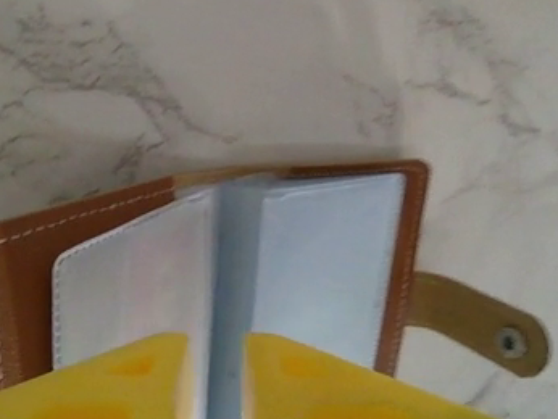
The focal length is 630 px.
**Question:** Say the depth of the card holder at 4,286. Tell me briefly.
**Answer:** Around 10.4 cm.

**Question:** Depth estimate for the surface at 212,263, please. Tell me briefly.
**Answer:** I'd say 16.5 cm.

**Question:** I'd like the distance from the camera to the surface at 553,45. Tell me briefly.
**Answer:** Close to 25.3 cm.

**Question:** From the card holder at 4,286, how far is the surface at 97,170? Tell me briefly.
**Answer:** approx 4.8 cm

**Question:** Tell me the distance between the camera and the surface at 197,15. Tell me briefly.
**Answer:** Somewhere near 15.1 cm.

**Question:** What's the camera's distance to the surface at 97,170? Tell me briefly.
**Answer:** That's 14.6 cm.

**Question:** How far is the surface at 294,255 located from the surface at 212,263? Tell me briefly.
**Answer:** Just about 2.4 cm.

**Question:** How far from the camera would you say the surface at 294,255 is? Tell me briefly.
**Answer:** It's about 17.5 cm away.

